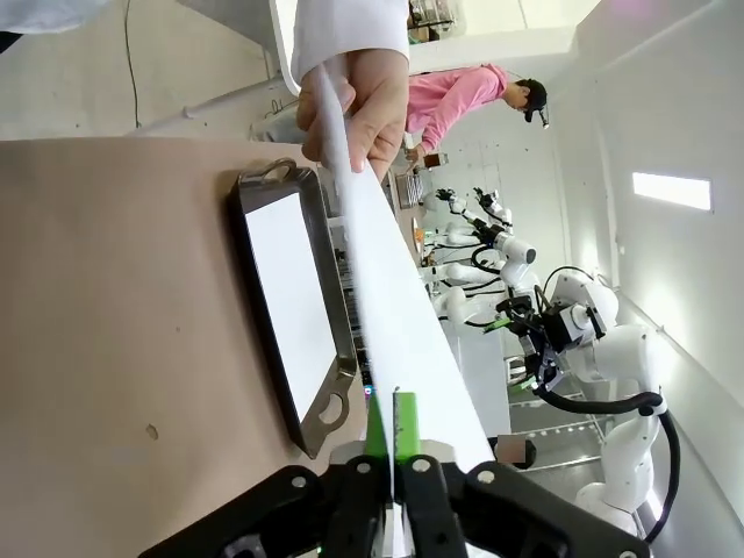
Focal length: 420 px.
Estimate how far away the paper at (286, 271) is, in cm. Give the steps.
Actual size ≈ 29.8 cm
Opposite edges: (270, 203), (316, 393)
Size in the image = sqrt((316 - 270)^2 + (393 - 203)^2) = 195 px
Distance = focal length * actual size / size in the image = 420 * 29.8 / 195 = 64.2 cm
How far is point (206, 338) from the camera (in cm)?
39.7
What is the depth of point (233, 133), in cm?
206.0
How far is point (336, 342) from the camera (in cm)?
75.7
